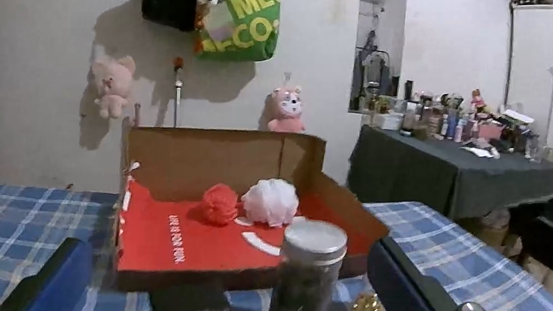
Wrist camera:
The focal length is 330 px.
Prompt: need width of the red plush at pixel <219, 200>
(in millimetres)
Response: 56 millimeters

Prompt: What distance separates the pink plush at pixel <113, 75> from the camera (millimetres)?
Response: 1259 millimeters

